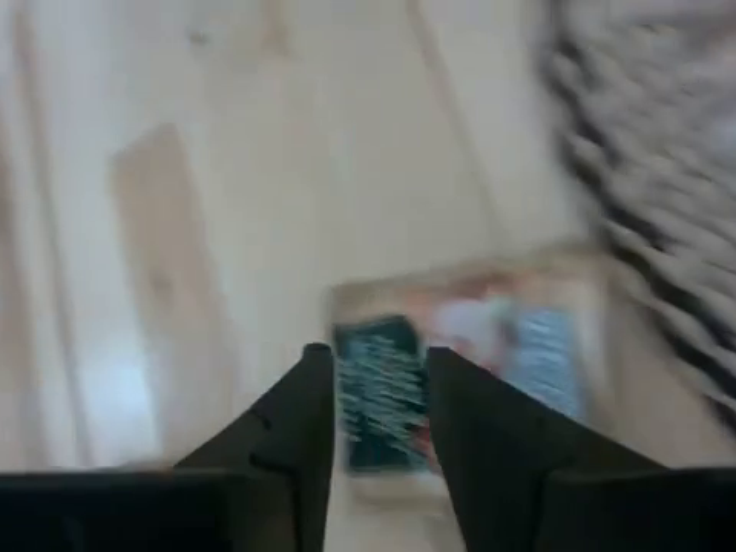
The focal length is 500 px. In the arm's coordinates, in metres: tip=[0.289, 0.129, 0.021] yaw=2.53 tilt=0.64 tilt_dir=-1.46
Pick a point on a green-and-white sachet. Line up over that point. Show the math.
Green-and-white sachet: at (379, 390)
Where the gripper would land: (424, 356)
Offset right in the image ≈ -0.014 m
Offset up in the image ≈ -0.010 m
Image right, in the arm's axes = (cos(yaw), sin(yaw)) = (cos(2.53), sin(2.53)) = (-0.819, 0.574)
Image up, in the arm's axes = (-sin(yaw), cos(yaw)) = (-0.574, -0.819)
Move = offset right × image right + offset up × image up = -0.014 × (-0.819, 0.574) + (-0.010) × (-0.574, -0.819) = (0.017, 0.000) m
New position = tip + move = (0.289, 0.129) + (0.017, 0.000) = (0.306, 0.129) m
Length of the move = √(0.017² + 0.000²) = 0.017 m
Already lined up (within 0.02 m)? 0.017 < 0.02, so yes
